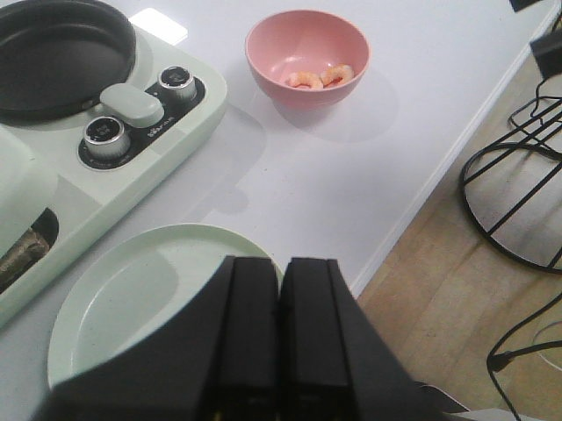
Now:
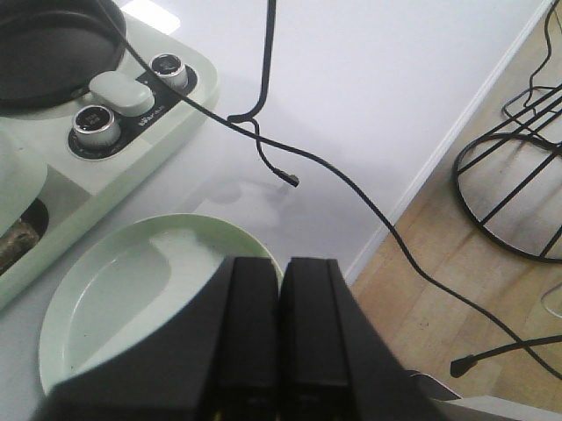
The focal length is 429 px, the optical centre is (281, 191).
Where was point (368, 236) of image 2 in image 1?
[375, 245]
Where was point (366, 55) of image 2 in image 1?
[372, 67]
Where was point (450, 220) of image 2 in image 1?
[456, 230]
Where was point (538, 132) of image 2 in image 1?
[545, 142]
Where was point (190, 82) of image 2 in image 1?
[199, 94]
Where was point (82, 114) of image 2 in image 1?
[92, 125]
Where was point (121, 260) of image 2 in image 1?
[129, 270]
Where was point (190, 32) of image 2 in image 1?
[199, 44]
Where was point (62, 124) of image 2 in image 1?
[73, 135]
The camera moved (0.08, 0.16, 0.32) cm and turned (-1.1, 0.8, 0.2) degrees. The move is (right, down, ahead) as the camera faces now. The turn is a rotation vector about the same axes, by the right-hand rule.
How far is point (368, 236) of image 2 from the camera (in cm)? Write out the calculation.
In image 1: (375, 245)
Lens distortion: small
Without the rotation = (375, 245) rotated by (1.1, -0.8, -0.2) degrees = (369, 236)
Disparity in x = 369 - 368 = 1 px, too small to triangulate
Depth ≈ 39.8 cm
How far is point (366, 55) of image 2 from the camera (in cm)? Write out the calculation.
In image 1: (372, 67)
Lens distortion: small
Without the rotation = (372, 67) rotated by (1.1, -0.8, -0.2) degrees = (366, 58)
Disparity in y = 58 - 55 = 3 px, too small to triangulate
Depth ≈ 53.4 cm
